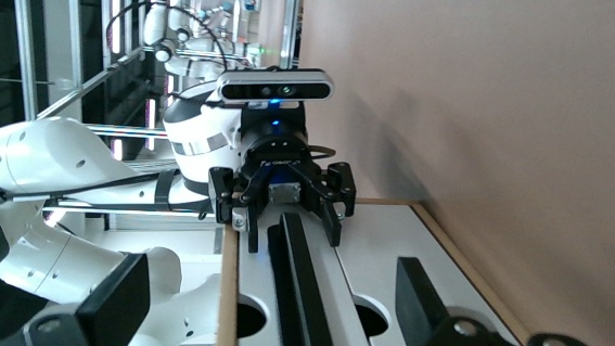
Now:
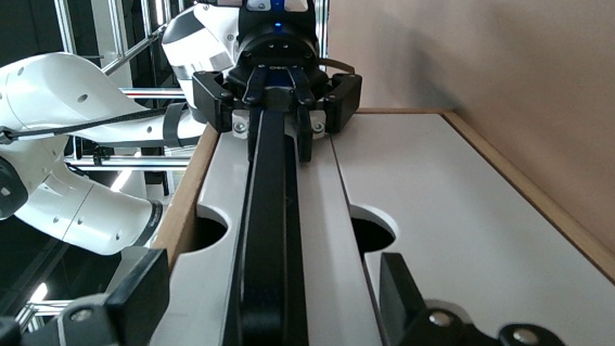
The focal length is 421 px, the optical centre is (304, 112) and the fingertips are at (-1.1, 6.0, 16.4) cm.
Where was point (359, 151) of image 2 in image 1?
[350, 242]
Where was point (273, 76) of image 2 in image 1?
[277, 171]
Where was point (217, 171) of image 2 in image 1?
[247, 262]
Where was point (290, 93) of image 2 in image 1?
[295, 189]
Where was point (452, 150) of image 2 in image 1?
[423, 244]
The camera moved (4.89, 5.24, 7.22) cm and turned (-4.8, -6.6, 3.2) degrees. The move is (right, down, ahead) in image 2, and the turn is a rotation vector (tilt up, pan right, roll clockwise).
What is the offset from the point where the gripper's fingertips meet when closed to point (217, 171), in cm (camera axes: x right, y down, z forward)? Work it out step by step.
Same point in image 1: (247, 262)
Lens distortion: small
Without the rotation = (247, 262) rotated by (4.8, 6.6, -3.2) degrees = (304, 224)
Shift in x = 304 − 217 = 87 px
Pixels from centre = 304 − 304 = 0 px
Depth = (focal length × move right − pixels from centre × move ahead) / shift = (421 × 4.89 − 0 × 7.22) / 87 = (2058.69 − 0) / 87 = 2058.69 / 87 = 23.7 cm
Right of the camera = (x − centre x) × depth / focal length = (217 − 304) × 23.7 / 421 = -4.9 cm
Down from the camera = (y − centre y) × depth / focal length = (171 − 112) × 23.7 / 421 = 3.3 cm
Offset = (right, down, depth) − fingertips = (-4.9, 3.3, 23.7) − (-1.1, 6.0, 16.4) = (-3.8, -2.7, 7.3) cm
Is that point where the fingertips would close? no
